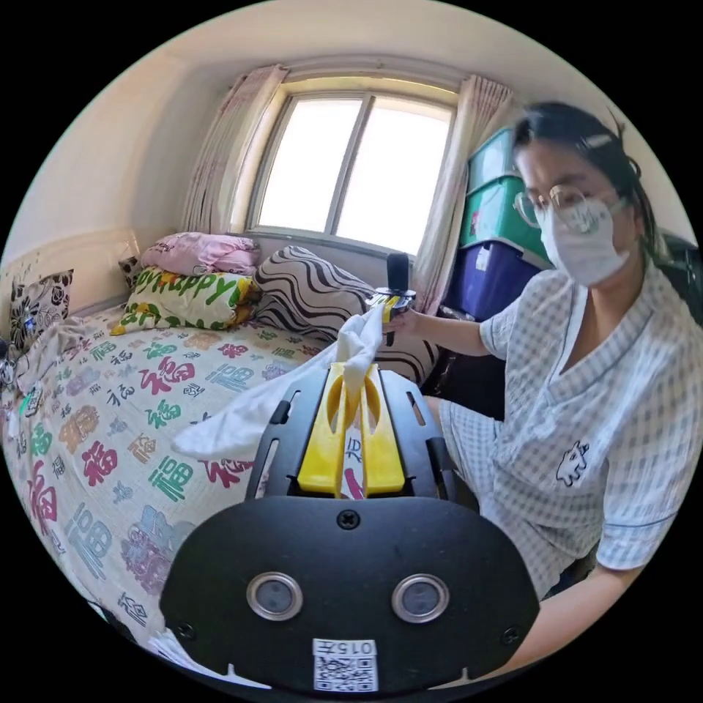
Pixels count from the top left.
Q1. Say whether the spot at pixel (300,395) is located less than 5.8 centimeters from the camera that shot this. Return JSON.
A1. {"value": false}

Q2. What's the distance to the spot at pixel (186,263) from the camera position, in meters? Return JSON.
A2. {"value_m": 0.804}

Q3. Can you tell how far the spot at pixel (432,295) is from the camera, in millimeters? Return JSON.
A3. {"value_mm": 1047}

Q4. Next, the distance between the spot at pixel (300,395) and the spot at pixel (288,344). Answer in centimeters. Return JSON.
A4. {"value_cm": 90.5}

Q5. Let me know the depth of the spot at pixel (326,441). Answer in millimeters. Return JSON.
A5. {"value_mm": 76}

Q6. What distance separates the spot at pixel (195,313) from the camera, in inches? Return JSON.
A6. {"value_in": 32.4}

